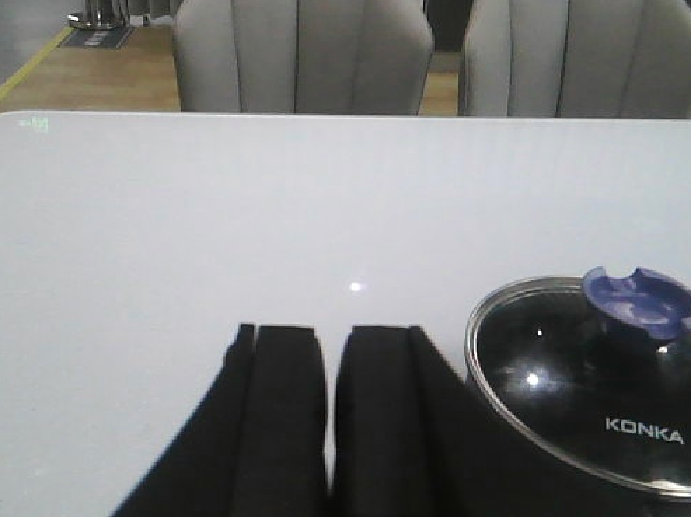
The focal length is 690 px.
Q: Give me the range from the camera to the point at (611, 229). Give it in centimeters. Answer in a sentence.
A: From the viewpoint of this photo, the point at (611, 229) is 70.0 centimeters away.
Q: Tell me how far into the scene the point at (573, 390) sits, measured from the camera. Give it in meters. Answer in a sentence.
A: The point at (573, 390) appears at a camera distance of 0.370 meters.
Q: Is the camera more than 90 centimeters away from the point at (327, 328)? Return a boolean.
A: false
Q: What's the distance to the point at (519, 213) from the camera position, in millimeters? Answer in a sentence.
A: The z-distance from the camera to the point at (519, 213) is 717 millimeters.
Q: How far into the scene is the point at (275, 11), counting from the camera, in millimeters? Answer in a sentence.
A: From where the picture was taken, the point at (275, 11) is about 1294 millimeters away.
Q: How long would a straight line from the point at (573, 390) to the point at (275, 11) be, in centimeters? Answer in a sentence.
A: The segment joining the point at (573, 390) and the point at (275, 11) has a length of 110.2 centimeters.
